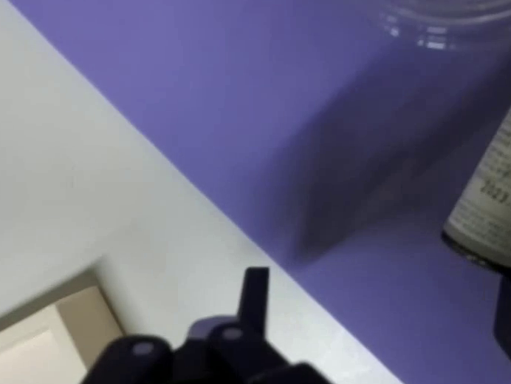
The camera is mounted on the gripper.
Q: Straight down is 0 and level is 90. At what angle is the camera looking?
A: 23 degrees
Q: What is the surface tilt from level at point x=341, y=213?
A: 0 degrees
